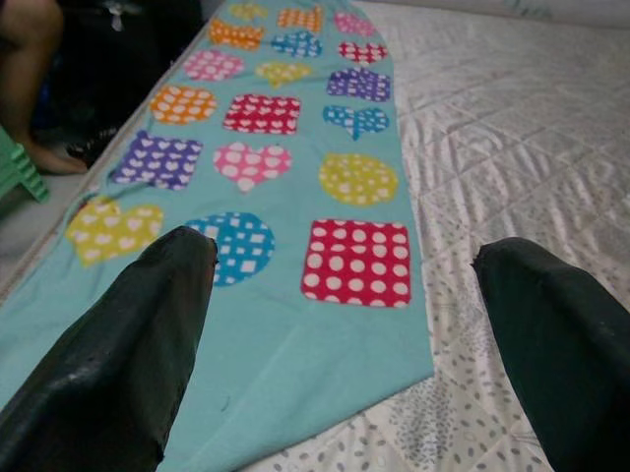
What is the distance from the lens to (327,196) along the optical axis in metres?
0.59

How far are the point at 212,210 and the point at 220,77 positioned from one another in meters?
0.39

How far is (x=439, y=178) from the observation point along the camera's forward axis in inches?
25.32

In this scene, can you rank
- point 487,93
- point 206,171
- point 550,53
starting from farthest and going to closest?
point 550,53, point 487,93, point 206,171

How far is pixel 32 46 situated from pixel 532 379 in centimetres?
117.6

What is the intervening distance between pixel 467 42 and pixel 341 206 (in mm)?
765

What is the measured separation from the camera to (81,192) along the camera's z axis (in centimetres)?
56.9

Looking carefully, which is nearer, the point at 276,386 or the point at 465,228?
the point at 276,386

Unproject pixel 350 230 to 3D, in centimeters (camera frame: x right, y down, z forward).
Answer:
(5.0, -0.4, 54.7)

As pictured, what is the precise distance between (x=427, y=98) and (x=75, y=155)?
1045 millimetres

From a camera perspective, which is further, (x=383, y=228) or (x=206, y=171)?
(x=206, y=171)

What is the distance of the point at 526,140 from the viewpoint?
73.9 centimetres

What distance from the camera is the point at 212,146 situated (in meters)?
0.66

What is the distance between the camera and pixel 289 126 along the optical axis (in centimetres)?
71.5

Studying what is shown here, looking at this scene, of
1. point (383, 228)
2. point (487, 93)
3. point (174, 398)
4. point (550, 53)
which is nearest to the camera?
point (174, 398)

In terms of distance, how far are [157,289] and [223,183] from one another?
549mm

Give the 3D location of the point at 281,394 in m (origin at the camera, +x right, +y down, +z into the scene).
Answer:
(-0.032, 0.155, 0.385)

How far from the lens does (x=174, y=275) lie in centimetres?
7.3

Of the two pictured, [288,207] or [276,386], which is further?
[288,207]

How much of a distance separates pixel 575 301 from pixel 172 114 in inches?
29.47

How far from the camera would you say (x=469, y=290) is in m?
0.49

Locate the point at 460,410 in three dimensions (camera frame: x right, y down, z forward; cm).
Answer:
(14.3, 17.4, 39.1)

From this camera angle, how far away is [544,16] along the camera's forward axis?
122.9 cm
